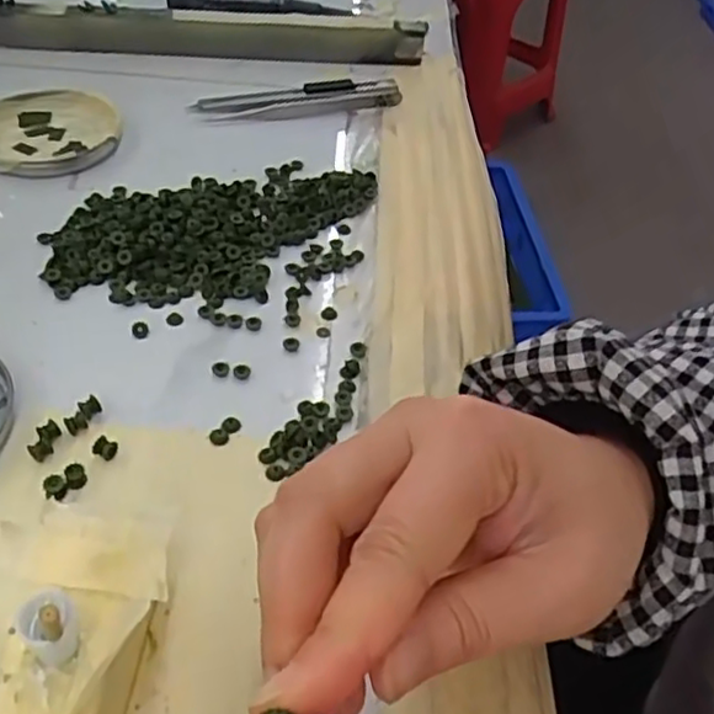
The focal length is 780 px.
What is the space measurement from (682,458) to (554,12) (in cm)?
203.8

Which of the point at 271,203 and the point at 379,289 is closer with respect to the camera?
the point at 379,289

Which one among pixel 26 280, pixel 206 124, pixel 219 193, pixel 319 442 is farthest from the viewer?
pixel 206 124

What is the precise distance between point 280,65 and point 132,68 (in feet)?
0.32

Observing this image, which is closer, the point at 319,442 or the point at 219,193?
the point at 319,442

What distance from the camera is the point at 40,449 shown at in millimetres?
283

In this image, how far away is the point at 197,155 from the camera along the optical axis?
478 millimetres

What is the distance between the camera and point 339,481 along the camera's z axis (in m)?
0.18

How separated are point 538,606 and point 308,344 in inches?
6.90

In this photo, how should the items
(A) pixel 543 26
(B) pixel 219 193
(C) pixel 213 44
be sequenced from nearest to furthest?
(B) pixel 219 193, (C) pixel 213 44, (A) pixel 543 26

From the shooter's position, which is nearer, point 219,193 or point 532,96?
point 219,193

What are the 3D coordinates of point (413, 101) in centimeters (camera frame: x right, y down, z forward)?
(3.6, -16.3, 49.4)

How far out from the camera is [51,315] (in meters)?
0.34

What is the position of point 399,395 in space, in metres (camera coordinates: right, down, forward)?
(0.017, 0.016, 0.321)

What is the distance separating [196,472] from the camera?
11.31 inches

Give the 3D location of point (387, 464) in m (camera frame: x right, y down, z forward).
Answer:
(0.007, 0.027, 0.193)

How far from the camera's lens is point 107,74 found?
498mm

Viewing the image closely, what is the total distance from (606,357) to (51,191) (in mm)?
300

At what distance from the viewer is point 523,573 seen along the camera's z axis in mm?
194

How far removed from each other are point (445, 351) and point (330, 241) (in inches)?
3.60

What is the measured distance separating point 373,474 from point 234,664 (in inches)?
3.57

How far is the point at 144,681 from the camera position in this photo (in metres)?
0.23

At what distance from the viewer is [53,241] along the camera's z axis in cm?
37.0
